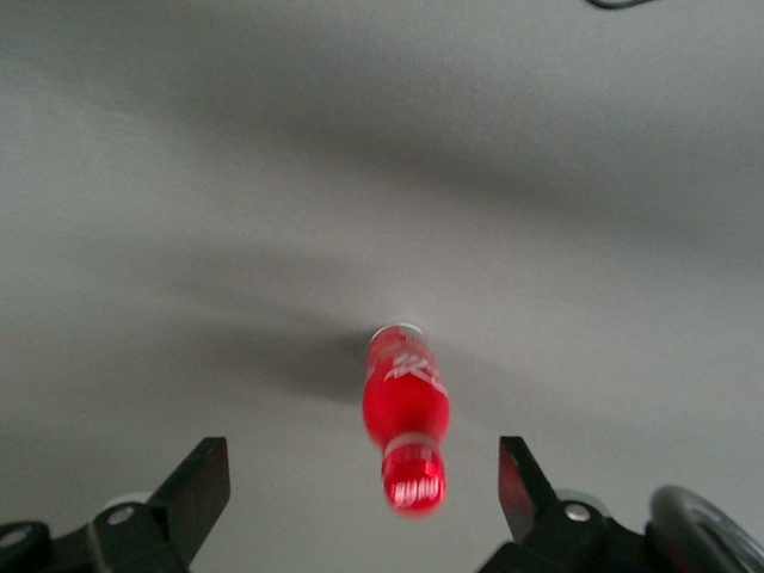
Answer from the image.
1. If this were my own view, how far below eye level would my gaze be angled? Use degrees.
80
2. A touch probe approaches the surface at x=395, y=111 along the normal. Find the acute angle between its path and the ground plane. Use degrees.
90
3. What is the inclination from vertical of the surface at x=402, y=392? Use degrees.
19
